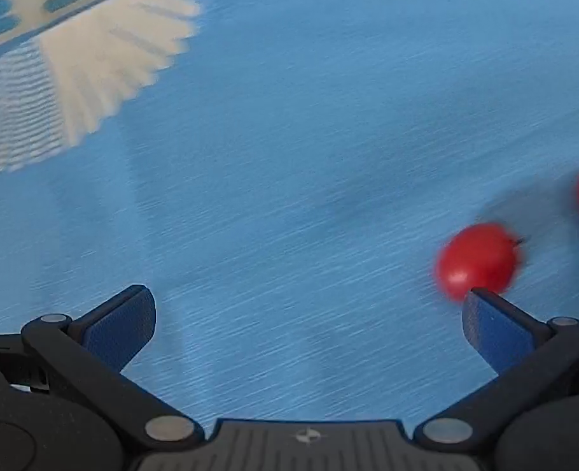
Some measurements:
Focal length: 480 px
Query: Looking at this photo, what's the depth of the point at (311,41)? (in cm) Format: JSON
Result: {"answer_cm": 25.3}
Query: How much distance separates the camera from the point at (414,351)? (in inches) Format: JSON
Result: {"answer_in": 6.9}
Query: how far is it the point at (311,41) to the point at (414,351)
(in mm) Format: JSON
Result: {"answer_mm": 178}
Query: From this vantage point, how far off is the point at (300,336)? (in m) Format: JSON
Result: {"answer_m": 0.186}
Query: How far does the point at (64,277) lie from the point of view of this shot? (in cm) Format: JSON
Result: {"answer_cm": 21.6}
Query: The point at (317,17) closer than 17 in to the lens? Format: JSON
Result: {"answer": true}
